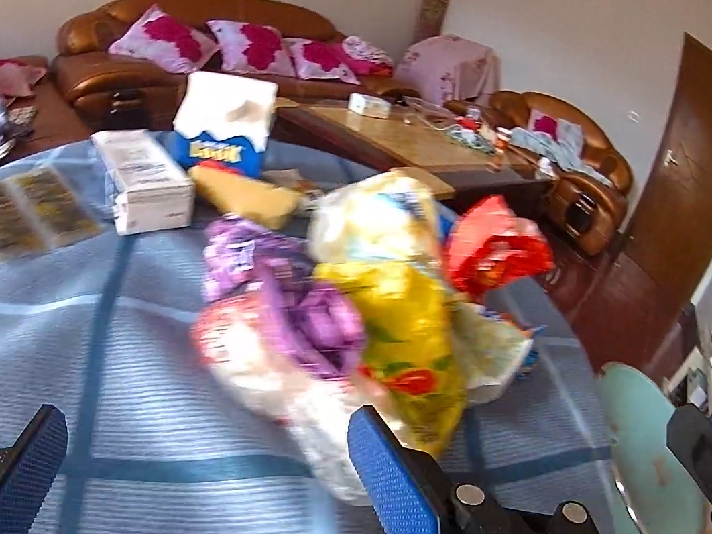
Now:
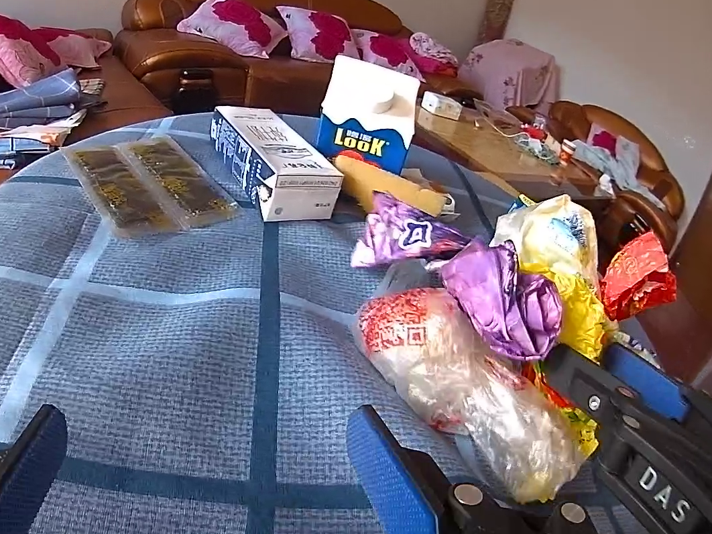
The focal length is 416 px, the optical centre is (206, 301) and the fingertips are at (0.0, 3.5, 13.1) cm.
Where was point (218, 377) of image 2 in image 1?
[53, 370]
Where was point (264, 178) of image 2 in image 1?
[118, 195]
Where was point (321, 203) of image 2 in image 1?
[173, 213]
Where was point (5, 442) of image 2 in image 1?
out of view
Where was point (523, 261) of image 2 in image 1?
[344, 240]
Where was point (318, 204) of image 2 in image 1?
[170, 214]
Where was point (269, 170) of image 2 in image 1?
[122, 188]
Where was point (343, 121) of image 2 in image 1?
[197, 134]
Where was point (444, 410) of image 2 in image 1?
[265, 397]
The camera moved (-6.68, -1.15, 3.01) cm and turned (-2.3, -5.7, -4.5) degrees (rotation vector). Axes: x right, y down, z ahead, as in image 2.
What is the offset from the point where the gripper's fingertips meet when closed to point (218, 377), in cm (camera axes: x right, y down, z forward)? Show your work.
Same point in image 1: (53, 370)
Lens distortion: too large to triangulate
Depth by eye ~ 18.2 cm
Right of the camera = (x - centre x) * depth / focal length = (218 - 206) * 18.2 / 416 = 0.5 cm
Down from the camera = (y - centre y) * depth / focal length = (377 - 301) * 18.2 / 416 = 3.3 cm
From the fingertips = (right, down, depth) - fingertips = (0.5, 3.3, 18.2) - (0.0, 3.5, 13.1) = (0.5, -0.2, 5.1) cm
Would closing now pinch that exact spot? no
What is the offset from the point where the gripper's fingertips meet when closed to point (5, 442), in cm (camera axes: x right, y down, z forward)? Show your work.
Same point in image 1: out of view, so can't triangulate
Depth by eye ~ 14.2 cm
Right of the camera ~ -7.9 cm
Down from the camera ~ 5.5 cm
From the fingertips = (right, down, depth) - fingertips = (-7.9, 5.5, 14.2) - (0.0, 3.5, 13.1) = (-7.9, 2.0, 1.1) cm
Would closing now pinch that exact spot? no
